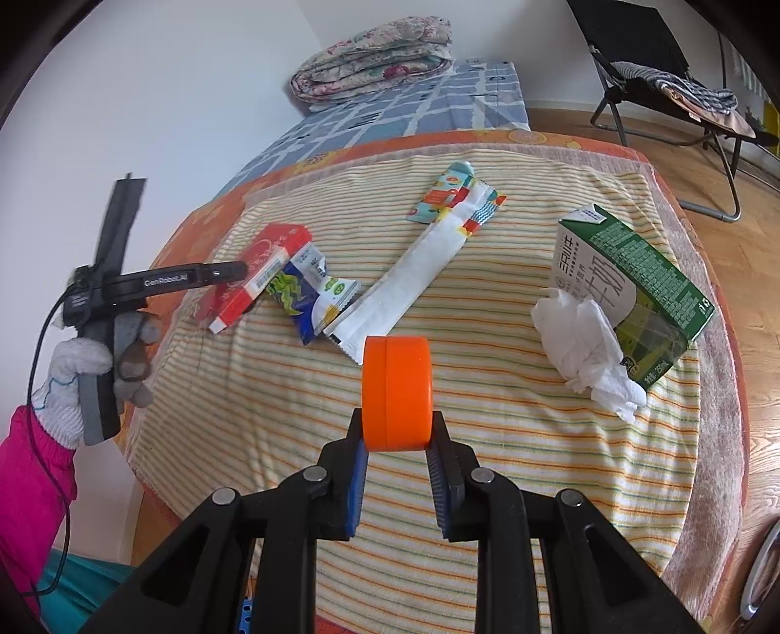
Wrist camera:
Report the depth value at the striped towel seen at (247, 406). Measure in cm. 22.7
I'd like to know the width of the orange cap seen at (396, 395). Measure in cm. 2.3
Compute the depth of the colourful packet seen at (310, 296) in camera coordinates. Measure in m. 0.240
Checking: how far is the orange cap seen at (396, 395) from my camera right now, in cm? 9.6
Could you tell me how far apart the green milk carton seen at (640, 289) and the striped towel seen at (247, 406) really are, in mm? 285
